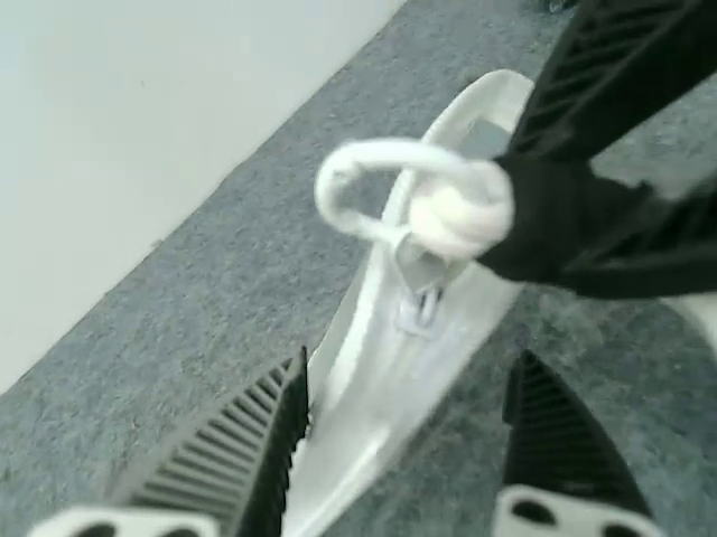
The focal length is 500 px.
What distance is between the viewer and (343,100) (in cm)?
66.0

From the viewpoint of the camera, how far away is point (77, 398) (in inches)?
17.00

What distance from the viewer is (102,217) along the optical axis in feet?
1.724

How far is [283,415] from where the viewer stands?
0.335 feet

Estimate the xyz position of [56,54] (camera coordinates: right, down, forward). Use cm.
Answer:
(-27.8, -20.0, 46.5)

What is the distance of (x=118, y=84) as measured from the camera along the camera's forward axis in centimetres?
51.3

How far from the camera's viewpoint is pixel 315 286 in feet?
1.359

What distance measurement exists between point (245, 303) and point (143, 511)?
0.364 metres

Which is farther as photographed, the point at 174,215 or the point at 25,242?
the point at 174,215

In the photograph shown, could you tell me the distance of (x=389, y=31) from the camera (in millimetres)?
761

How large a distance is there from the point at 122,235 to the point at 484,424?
43.9 cm

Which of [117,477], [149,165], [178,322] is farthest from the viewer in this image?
[149,165]

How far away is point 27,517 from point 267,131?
1.602 feet

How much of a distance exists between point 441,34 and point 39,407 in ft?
2.069

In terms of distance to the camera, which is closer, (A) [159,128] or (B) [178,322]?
(B) [178,322]

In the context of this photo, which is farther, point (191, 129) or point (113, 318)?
point (191, 129)

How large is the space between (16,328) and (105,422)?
0.168m

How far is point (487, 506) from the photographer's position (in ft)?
0.795

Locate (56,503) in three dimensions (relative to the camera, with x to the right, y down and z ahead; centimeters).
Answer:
(-21.3, 16.4, 35.5)

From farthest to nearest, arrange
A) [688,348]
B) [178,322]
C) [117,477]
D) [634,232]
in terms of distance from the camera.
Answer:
[178,322] → [117,477] → [688,348] → [634,232]

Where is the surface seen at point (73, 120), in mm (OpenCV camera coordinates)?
(-274, -145, 487)

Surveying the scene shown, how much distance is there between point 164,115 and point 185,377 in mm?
310

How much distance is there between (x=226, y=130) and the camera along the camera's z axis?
62.0 centimetres
